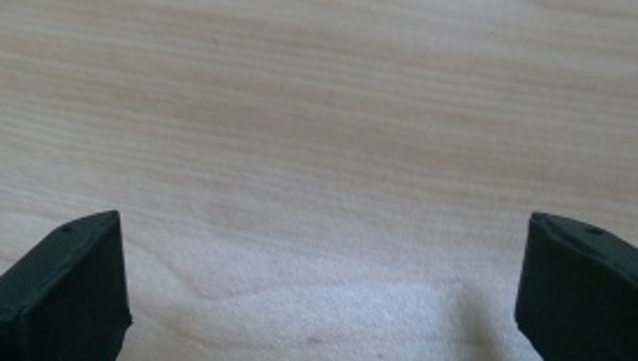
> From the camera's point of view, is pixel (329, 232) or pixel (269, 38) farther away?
pixel (269, 38)
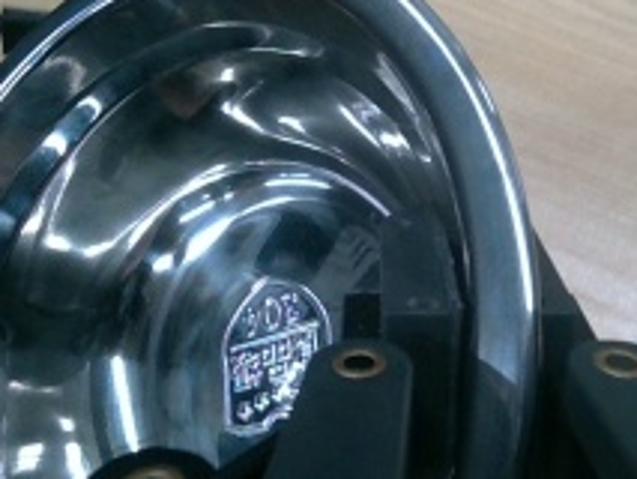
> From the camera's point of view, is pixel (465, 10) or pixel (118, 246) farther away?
pixel (465, 10)
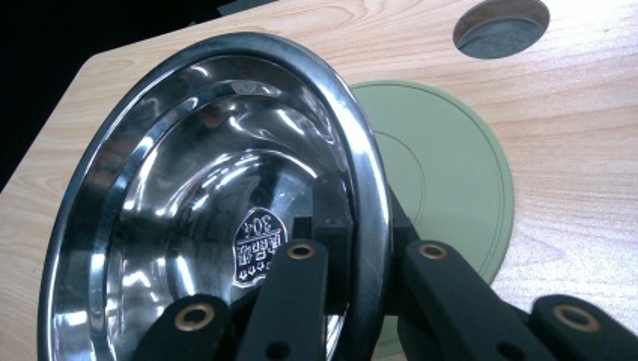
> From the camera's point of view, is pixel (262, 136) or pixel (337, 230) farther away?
pixel (262, 136)
